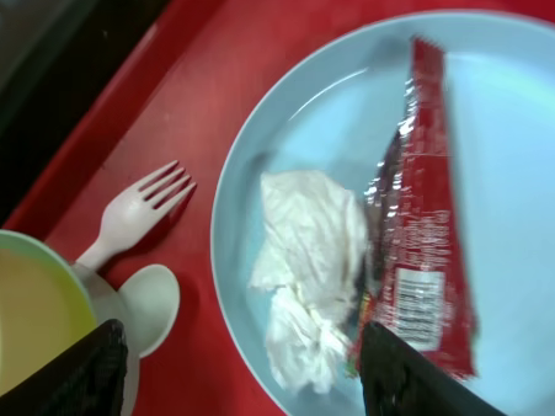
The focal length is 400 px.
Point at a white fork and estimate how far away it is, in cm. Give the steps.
Location: (132, 214)
Edges: (113, 199), (146, 233)
Apparent size = sqrt((146 - 113)**2 + (233 - 199)**2) = 47 px
Physical size ~ 2.4 cm
Depth = focal length * physical size / apparent size = 400 * 2.4 / 47 = 20.4 cm
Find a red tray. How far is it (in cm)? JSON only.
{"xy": [244, 21], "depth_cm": 20.4}
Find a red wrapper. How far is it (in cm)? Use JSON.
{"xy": [416, 299], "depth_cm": 15.1}
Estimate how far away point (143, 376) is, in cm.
19.4
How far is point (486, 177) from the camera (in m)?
0.169
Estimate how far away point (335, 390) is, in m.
0.169
